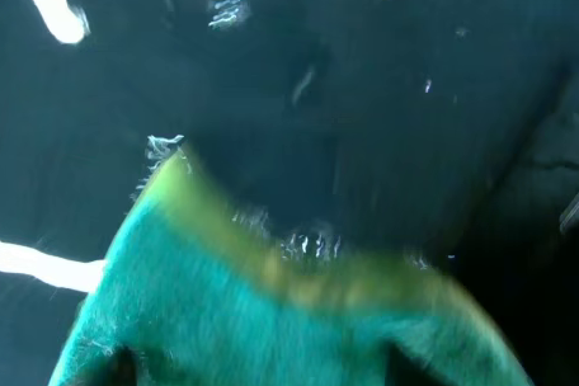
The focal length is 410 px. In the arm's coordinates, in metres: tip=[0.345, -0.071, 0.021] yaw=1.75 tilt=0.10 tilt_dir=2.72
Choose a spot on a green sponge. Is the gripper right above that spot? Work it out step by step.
Green sponge: at (273, 347)
Where the gripper would land: (257, 363)
Offset right in the image: about 0.004 m
Offset up in the image: about 0.003 m
Image right, in the arm's axes = (cos(yaw), sin(yaw)) = (cos(1.75), sin(1.75)) = (-0.178, 0.984)
Image up, in the arm's axes = (-sin(yaw), cos(yaw)) = (-0.984, -0.178)
Move = offset right * image right + offset up * image up = 0.004 * (-0.178, 0.984) + 0.003 * (-0.984, -0.178) = (-0.004, 0.003) m
New position = tip + move = (0.345, -0.071) + (-0.004, 0.003) = (0.341, -0.068) m
Length of the move = sqrt((-0.004)^2 + 0.003^2) = 0.005 m
Lined up (within 0.02 m)? 0.005 < 0.02, so yes
